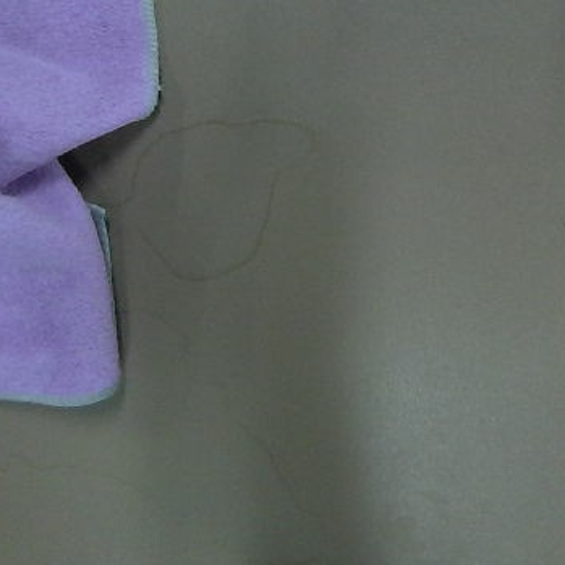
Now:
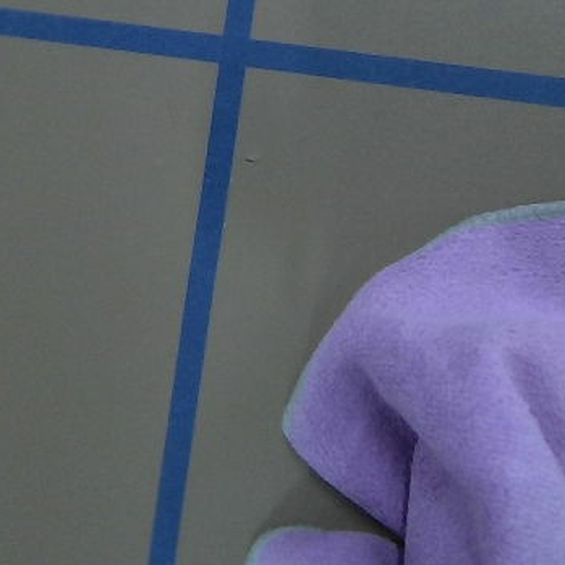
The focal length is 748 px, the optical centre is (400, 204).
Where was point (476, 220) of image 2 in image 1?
out of view
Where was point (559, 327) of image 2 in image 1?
[12, 58]
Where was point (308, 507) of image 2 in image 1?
out of view
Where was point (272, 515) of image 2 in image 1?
out of view
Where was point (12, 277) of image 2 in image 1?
out of view
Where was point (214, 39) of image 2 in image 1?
out of view
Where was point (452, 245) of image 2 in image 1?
out of view
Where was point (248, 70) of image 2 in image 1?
out of view
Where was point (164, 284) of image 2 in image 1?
out of view
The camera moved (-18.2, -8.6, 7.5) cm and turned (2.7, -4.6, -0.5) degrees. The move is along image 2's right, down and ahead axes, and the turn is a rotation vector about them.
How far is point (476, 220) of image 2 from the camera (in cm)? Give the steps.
In image 1: out of view, so can't triangulate
Depth: about 26.0 cm
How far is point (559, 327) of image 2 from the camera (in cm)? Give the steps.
In image 1: (12, 58)
Lens distortion: small
Corrected for the turn = (12, 58) rotated by (-2.7, 4.6, 0.5) degrees = (89, 96)
Parallax in x = 89 - 559 = -470 px
Pixels from centre = 89 - 400 = -311 px
Depth = (focal length * move right - pixels from centre * move ahead) / parallax = (748 * (-18.2) - (-311) * 7.5) / (-470) = (-13613.6 - (-2332.5)) / (-470) = -11281.1 / (-470) = 24.0 cm
